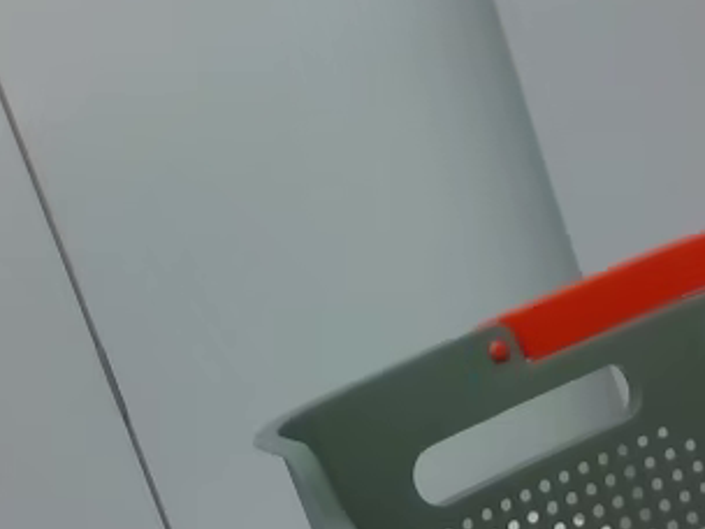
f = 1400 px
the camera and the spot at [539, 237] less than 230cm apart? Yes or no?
yes

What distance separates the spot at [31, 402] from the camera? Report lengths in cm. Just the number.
87.8

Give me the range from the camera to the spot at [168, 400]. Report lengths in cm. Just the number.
91.1

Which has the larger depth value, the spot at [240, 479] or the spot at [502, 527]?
spot at [240, 479]

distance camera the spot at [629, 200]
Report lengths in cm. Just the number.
87.2

